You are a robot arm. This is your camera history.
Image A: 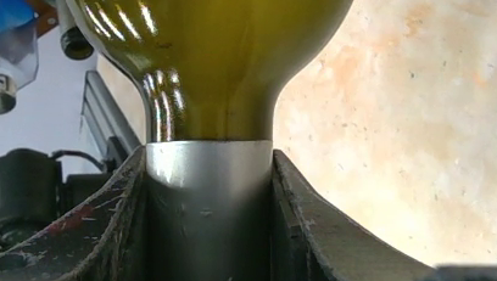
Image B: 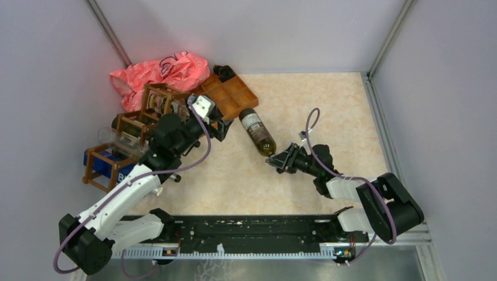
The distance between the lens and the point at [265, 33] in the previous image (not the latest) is 103 mm.
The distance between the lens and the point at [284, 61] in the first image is 109 mm.
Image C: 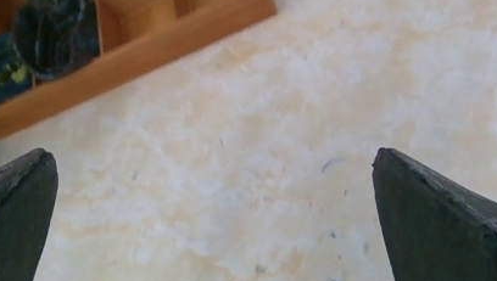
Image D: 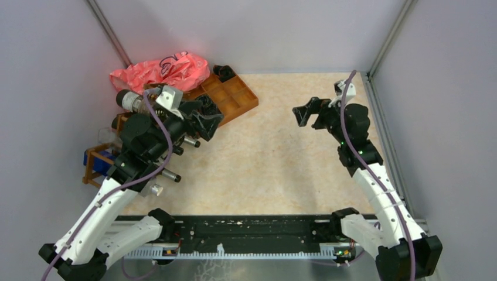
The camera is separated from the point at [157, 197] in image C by 486 mm.
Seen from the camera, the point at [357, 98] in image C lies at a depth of 454 mm.
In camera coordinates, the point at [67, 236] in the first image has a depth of 86 mm.
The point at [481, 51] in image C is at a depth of 431 mm.
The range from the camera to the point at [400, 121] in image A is 219 mm.
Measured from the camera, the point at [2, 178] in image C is 114 mm away.
